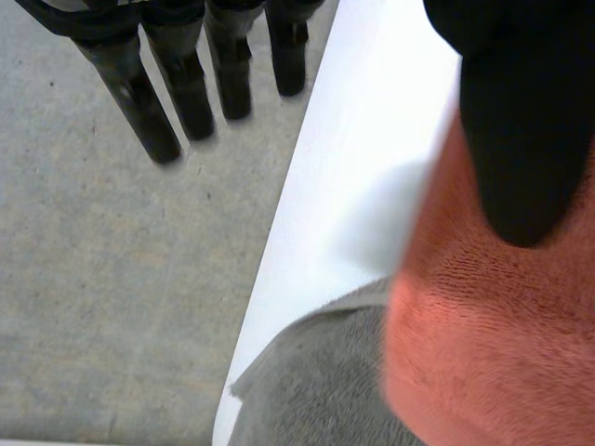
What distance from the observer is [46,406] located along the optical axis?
461mm

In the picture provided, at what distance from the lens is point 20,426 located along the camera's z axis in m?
0.453

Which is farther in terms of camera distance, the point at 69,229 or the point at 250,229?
the point at 250,229

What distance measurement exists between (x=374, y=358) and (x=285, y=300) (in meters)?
0.215

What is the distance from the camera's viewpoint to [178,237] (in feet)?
1.645

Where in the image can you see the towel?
[493,353]

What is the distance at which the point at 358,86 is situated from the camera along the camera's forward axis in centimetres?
38.4

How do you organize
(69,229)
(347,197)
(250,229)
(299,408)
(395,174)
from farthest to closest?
(250,229), (69,229), (347,197), (395,174), (299,408)

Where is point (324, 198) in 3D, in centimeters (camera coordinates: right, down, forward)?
(2.8, -2.9, 38.2)

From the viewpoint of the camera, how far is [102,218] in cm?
46.7

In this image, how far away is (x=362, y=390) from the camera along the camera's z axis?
0.637 ft

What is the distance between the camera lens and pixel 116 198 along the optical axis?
0.471 metres

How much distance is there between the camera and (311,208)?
0.409 meters

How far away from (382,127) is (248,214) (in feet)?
0.901

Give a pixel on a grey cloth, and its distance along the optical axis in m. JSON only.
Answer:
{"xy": [316, 382], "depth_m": 0.214}

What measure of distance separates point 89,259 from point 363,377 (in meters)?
0.407

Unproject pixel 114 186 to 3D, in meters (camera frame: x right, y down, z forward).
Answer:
(-0.237, -0.052, 0.469)

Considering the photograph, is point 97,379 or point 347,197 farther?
point 97,379

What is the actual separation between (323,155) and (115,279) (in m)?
0.315
